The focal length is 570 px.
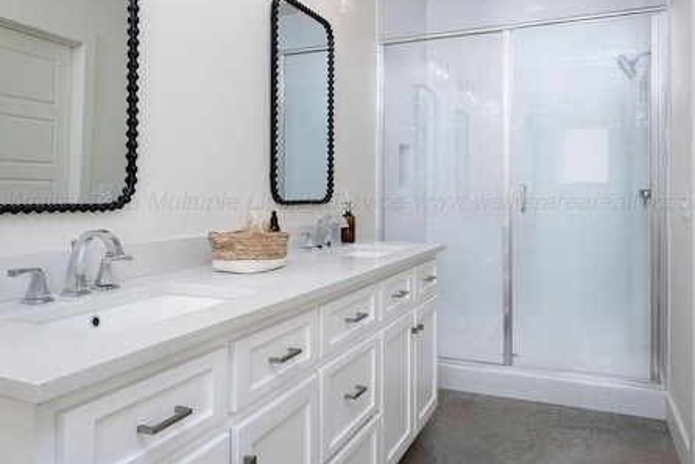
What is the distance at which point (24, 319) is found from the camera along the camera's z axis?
3.52 ft

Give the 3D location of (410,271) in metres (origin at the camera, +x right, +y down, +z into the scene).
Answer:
(0.25, 0.15, 2.24)

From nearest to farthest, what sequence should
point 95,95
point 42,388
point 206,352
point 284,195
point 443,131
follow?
point 42,388
point 206,352
point 95,95
point 284,195
point 443,131

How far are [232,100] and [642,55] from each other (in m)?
2.44

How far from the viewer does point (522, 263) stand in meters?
3.60

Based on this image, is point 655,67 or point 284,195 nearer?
point 284,195

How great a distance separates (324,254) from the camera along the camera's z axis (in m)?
2.26

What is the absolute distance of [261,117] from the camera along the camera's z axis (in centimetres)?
211

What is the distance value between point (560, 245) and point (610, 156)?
60 cm

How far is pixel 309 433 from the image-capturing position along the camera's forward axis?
1.44 metres

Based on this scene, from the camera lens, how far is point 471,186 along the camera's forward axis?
3.71 meters

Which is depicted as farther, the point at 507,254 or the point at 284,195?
the point at 507,254

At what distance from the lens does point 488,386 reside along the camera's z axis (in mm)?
3309

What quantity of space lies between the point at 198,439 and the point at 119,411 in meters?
0.22

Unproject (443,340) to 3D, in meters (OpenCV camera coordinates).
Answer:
(0.62, 0.70, 3.74)

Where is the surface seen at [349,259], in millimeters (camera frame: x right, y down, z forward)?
(7, 97, 2071)

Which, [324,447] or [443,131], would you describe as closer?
[324,447]

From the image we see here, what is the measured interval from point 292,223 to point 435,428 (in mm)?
1238

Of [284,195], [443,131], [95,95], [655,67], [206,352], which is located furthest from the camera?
[443,131]

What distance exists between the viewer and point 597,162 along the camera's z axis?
133 inches

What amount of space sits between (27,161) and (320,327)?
800 mm

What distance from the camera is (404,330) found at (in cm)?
217

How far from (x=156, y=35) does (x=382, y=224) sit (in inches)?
81.9
